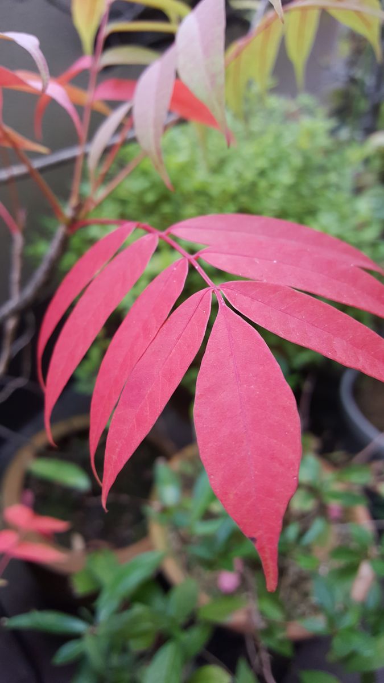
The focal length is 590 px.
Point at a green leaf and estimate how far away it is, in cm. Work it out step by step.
Pixel: (126, 581)
Edges: (97, 614), (157, 551)
Size in pixels = sqrt((157 - 97)**2 + (614 - 551)**2) = 87 px
True size ~ 4.7 cm
Depth = focal length * true size / size in pixels = 590 * 4.7 / 87 = 31.9 cm
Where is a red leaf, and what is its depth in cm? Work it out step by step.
Pixel: (247, 433)
Edges: (221, 301), (272, 588)
Size in pixels = sqrt((272 - 221)**2 + (588 - 301)**2) = 291 px
True size ~ 7.7 cm
Depth = focal length * true size / size in pixels = 590 * 7.7 / 291 = 15.6 cm
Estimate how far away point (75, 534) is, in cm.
46.5
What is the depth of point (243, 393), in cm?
16.1
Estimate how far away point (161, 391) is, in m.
0.166
